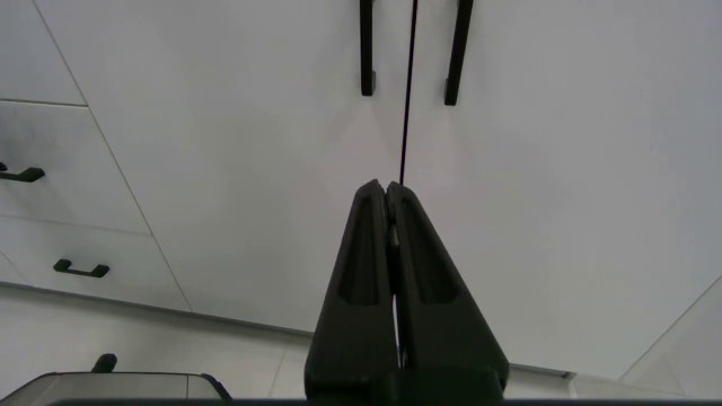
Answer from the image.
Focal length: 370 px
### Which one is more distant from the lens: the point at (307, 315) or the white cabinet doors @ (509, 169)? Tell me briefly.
It's the point at (307, 315).

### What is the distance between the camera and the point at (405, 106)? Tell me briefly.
I'd say 373 mm.

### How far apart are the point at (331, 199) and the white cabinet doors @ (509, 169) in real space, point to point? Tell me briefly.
214 mm or so.

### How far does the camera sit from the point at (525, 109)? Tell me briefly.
354 mm, roughly.

